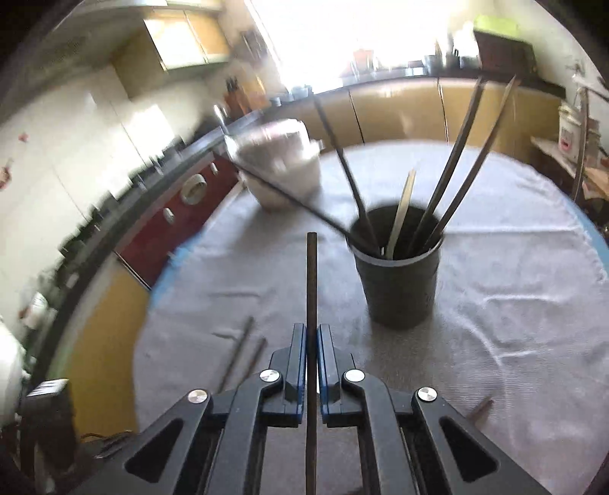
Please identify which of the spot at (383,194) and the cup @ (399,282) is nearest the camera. the cup @ (399,282)
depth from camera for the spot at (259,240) 16.7 inches
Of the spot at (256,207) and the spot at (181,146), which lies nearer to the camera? the spot at (256,207)
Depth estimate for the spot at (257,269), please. 14.5 inches
